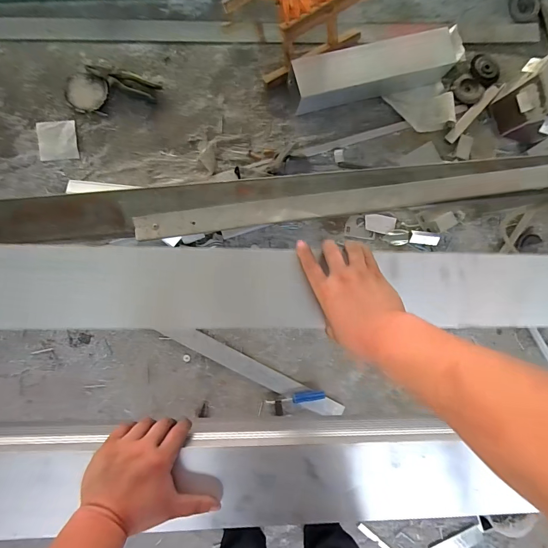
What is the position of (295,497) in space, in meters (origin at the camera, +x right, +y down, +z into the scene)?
(0.028, 0.291, 0.462)

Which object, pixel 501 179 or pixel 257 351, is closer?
pixel 501 179

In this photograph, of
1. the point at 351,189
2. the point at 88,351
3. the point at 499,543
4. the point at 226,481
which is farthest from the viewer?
the point at 499,543

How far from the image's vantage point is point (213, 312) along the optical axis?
99.9 centimetres

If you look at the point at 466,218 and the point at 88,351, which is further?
the point at 466,218

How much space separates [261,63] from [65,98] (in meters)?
0.553

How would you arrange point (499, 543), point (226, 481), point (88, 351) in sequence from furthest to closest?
1. point (499, 543)
2. point (88, 351)
3. point (226, 481)

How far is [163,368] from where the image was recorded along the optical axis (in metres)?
0.958

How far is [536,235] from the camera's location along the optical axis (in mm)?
1070

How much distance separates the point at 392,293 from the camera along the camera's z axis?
1.331 feet

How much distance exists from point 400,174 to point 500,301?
1.005ft

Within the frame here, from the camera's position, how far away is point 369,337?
0.364 meters

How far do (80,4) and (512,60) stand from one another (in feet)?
4.184

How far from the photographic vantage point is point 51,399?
926 millimetres

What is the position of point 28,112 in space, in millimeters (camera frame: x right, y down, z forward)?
(-653, -431, 944)

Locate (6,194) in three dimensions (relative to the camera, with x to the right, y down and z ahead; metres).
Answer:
(-0.760, -0.225, 1.009)

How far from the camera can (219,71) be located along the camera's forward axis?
1009 mm

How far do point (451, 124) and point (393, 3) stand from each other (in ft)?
1.308

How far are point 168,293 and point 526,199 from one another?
88.4 cm

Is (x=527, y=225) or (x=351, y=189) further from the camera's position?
(x=527, y=225)

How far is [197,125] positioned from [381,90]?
1.774 ft

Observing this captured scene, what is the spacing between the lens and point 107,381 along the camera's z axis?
94.0 centimetres

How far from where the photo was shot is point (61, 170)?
96.6cm
